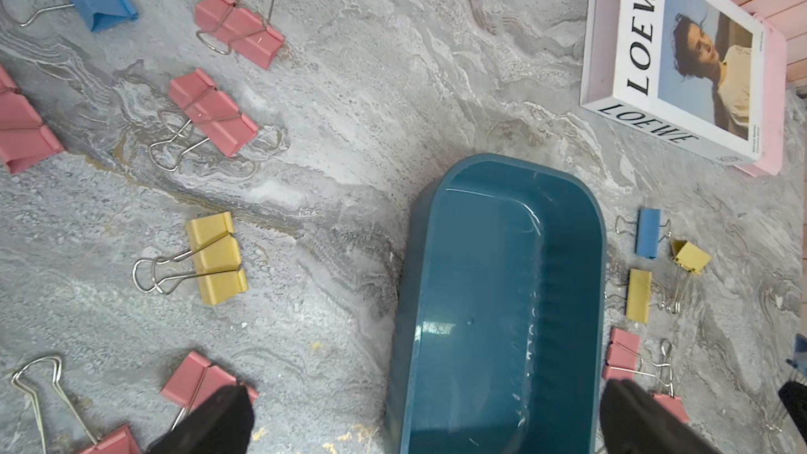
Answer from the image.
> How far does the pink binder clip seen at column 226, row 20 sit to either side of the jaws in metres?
left: 0.128
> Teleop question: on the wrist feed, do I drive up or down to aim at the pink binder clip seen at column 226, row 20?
up
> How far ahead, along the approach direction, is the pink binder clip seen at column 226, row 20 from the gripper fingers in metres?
0.196
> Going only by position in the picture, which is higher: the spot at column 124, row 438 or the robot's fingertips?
the robot's fingertips
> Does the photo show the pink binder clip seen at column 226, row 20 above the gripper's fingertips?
yes
